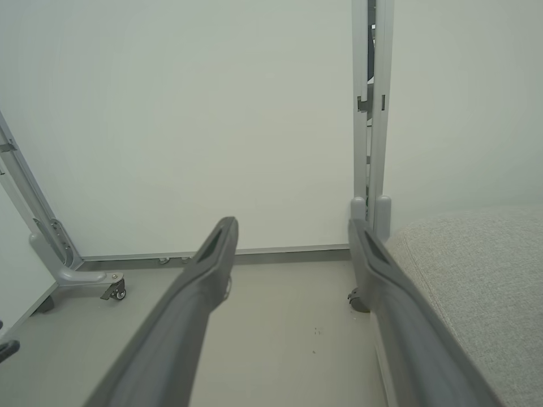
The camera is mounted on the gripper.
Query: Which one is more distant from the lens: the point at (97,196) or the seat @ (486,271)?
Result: the point at (97,196)
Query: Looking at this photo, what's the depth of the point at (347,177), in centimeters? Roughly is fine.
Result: 74 cm
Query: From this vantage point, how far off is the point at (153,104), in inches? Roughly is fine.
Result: 28 in
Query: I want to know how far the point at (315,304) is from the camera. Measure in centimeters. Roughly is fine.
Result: 75 cm
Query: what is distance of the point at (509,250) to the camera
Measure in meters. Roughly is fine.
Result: 0.33 m
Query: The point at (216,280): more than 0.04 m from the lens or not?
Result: yes
